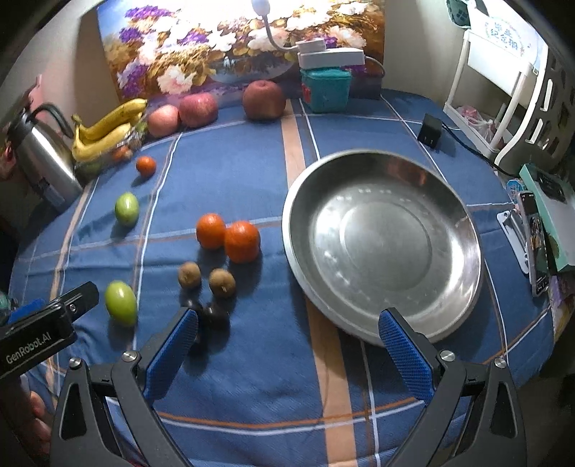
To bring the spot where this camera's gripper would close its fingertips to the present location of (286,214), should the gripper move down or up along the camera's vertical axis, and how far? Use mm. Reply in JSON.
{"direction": "up", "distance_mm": 68}

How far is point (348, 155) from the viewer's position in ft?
0.82

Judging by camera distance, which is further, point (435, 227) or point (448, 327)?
point (435, 227)

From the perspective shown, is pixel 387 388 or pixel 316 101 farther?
pixel 316 101

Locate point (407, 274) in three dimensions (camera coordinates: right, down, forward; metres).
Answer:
(0.130, 0.029, 0.209)

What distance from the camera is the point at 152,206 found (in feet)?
0.89

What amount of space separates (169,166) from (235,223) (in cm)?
20.5

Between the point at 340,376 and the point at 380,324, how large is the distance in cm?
9.5

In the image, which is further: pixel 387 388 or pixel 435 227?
pixel 435 227

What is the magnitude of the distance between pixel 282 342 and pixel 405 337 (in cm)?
12.9

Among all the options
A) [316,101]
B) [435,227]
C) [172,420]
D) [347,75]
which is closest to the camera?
[172,420]

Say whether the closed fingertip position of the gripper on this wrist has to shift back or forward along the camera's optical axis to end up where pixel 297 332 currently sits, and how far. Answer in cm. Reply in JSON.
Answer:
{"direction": "forward", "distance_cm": 6.1}

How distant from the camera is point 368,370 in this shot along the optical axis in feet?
0.55

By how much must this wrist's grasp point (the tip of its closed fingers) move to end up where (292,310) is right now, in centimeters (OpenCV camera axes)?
(0.4, 2.3, 7.1)

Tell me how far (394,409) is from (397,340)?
0.430ft

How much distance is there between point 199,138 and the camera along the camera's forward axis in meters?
0.34

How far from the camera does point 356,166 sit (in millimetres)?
257

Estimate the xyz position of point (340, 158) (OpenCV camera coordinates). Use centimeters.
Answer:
(6.6, -10.8, 24.8)

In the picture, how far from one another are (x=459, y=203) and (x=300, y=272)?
0.724 feet

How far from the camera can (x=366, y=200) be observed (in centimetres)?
25.4

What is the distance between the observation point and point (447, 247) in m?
0.22

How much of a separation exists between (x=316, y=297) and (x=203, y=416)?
0.16 metres

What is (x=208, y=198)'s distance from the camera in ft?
0.88

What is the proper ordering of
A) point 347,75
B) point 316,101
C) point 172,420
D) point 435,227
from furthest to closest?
point 316,101, point 347,75, point 435,227, point 172,420

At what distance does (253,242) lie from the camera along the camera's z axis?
0.21m

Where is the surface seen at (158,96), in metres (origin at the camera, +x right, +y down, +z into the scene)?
(-0.276, -0.325, 0.332)

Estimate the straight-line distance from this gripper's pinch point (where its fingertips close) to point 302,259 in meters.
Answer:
0.08
